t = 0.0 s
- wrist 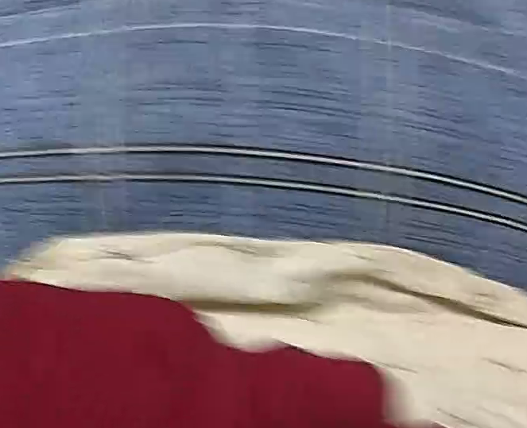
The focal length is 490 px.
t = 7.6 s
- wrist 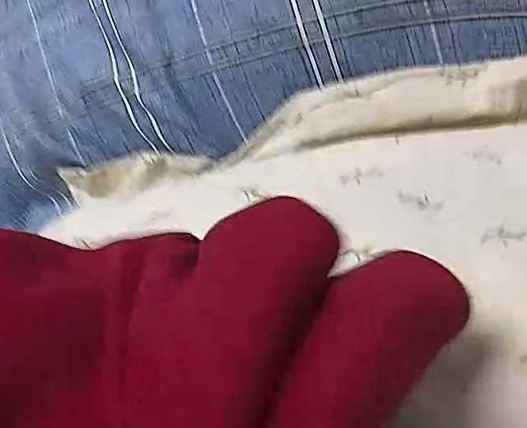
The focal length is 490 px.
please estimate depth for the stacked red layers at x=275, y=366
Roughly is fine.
Looks like 100 millimeters.
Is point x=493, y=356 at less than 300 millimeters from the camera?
yes
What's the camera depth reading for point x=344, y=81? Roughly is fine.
About 326 millimeters from the camera.
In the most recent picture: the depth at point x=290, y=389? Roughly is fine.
I'd say 97 millimeters.
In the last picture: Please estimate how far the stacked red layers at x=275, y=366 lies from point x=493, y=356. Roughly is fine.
It's about 97 millimeters.
